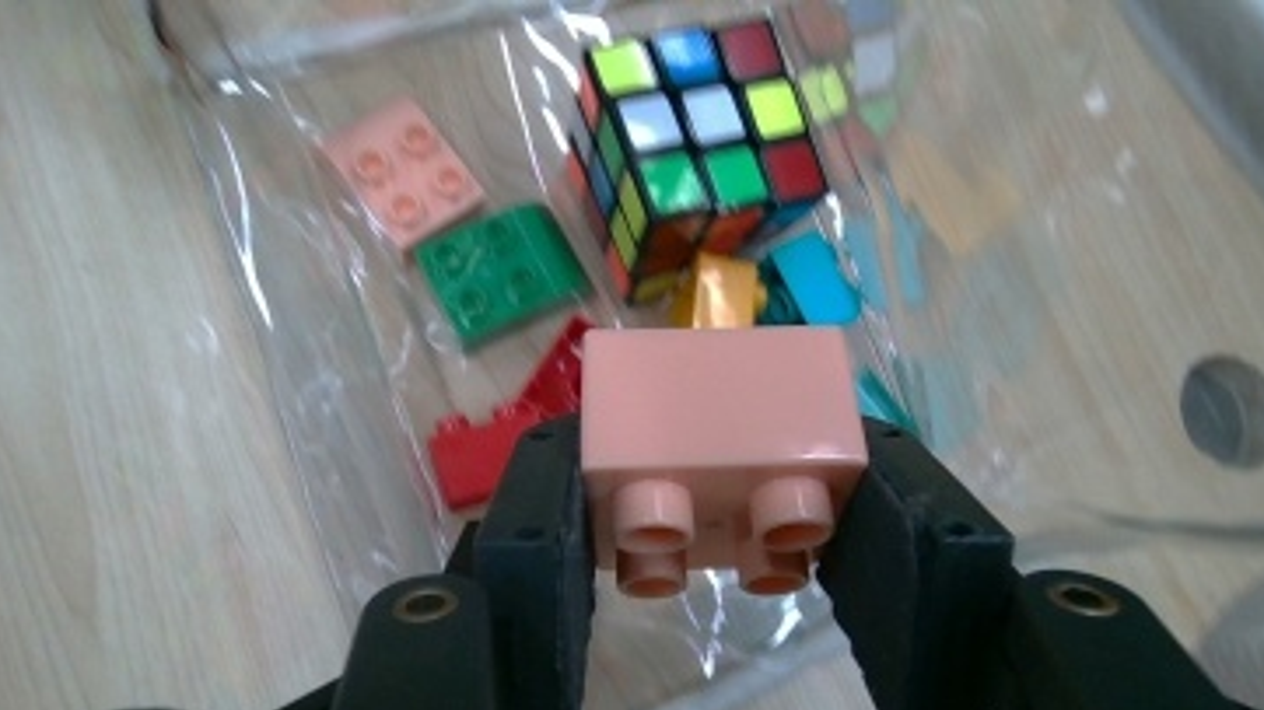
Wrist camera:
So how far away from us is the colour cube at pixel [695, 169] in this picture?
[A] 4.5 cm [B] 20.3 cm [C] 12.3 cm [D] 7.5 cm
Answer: B
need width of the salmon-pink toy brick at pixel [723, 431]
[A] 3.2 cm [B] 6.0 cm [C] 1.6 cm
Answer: A
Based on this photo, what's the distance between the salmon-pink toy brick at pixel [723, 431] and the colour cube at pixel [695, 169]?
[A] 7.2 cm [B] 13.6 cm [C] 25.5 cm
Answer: B
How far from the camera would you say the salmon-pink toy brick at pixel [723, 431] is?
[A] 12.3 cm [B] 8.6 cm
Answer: B
